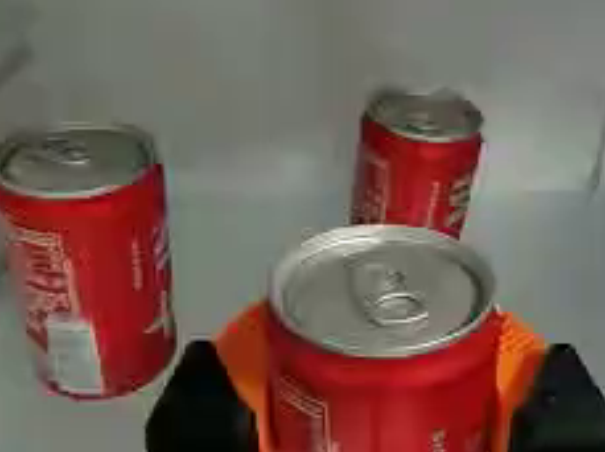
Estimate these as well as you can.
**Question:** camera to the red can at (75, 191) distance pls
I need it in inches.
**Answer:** 8.2in

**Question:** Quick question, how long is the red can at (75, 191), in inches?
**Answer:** 4.2in

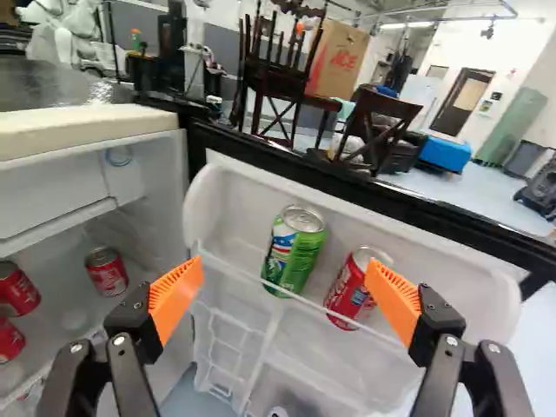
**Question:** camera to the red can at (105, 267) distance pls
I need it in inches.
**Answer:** 15.6in

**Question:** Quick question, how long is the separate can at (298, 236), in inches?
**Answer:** 4.1in

